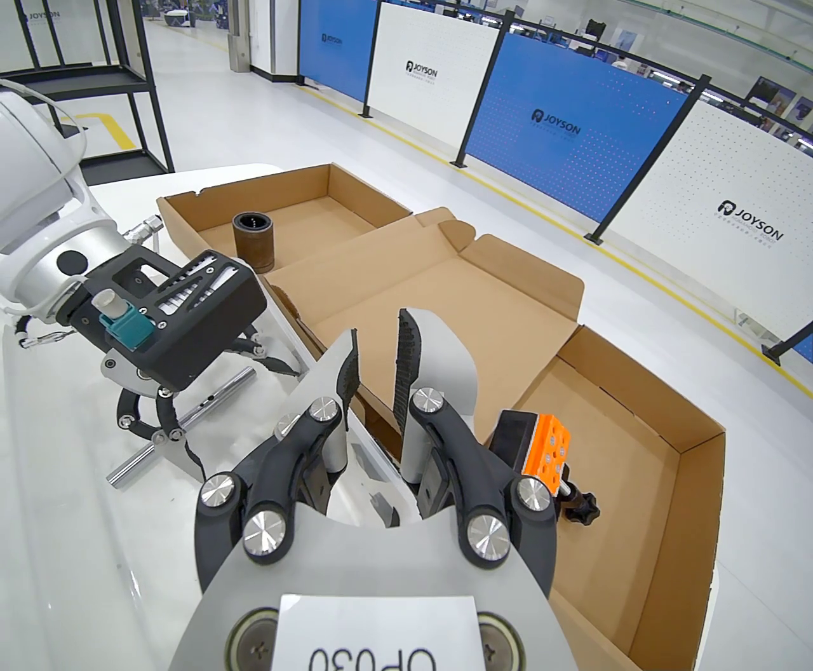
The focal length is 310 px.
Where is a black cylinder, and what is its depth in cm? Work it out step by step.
Pixel: (255, 241)
Edge pixels: (235, 244), (273, 241)
Size in the image = sqrt((273 - 235)**2 + (244 - 241)**2) = 38 px
Physical size ~ 4.9 cm
Distance from the camera = focal length * physical size / size in the image = 310 * 4.9 / 38 = 40.0 cm
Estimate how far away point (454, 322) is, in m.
0.377
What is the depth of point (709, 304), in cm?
191.9
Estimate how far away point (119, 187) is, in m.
0.528
